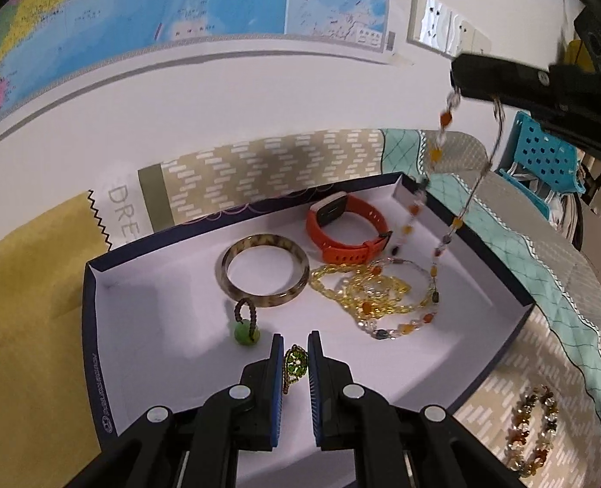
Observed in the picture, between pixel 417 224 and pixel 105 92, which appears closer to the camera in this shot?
pixel 105 92

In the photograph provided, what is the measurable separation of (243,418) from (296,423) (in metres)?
0.07

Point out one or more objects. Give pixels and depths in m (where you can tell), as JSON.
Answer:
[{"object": "yellow cloth", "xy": [12, 323]}, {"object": "green beaded ring", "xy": [295, 366]}, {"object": "brown-and-amber beaded bracelet", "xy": [532, 427]}, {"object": "patterned cloth", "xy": [275, 168], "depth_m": 0.271}, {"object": "orange watch", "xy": [347, 230], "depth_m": 0.226}, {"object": "shallow white-lined box", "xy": [150, 306], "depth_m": 0.154}]

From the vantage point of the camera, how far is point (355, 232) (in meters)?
0.23

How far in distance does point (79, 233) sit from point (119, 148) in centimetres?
8.6

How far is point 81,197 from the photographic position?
179 millimetres

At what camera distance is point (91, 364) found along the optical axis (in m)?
0.10

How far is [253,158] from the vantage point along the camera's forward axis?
0.827 ft

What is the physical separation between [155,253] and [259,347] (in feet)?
0.33

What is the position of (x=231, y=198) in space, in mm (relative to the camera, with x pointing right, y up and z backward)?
(-69, 48, -262)

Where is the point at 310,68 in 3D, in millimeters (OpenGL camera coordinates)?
(12, 190, -238)

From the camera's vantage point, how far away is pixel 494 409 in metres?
0.12

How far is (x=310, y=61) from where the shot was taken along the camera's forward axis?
9.18 inches

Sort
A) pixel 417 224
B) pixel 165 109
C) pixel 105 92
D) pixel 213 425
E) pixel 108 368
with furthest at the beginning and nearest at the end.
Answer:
pixel 417 224, pixel 165 109, pixel 105 92, pixel 108 368, pixel 213 425

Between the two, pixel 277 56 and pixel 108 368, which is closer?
pixel 108 368

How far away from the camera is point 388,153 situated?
34.1cm

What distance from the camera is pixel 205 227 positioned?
185 mm

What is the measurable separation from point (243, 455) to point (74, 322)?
0.16 meters
